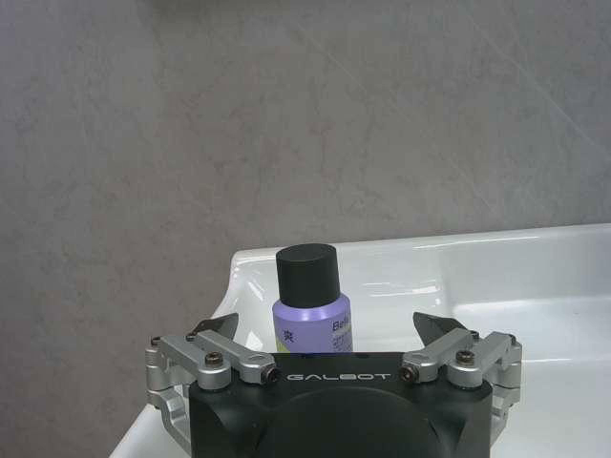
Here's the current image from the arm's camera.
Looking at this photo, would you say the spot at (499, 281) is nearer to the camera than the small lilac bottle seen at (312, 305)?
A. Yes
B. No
B
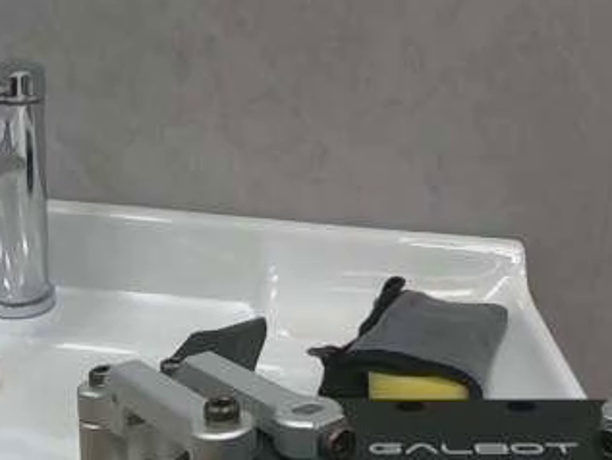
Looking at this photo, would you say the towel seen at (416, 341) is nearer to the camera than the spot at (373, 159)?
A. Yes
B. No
A
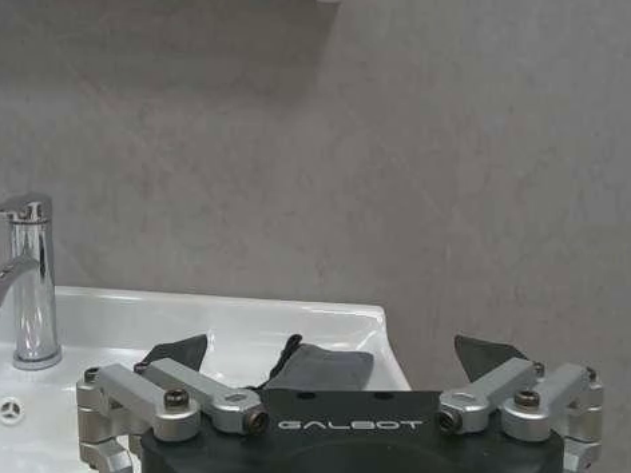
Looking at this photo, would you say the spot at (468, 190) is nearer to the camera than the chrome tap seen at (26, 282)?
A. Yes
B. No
B
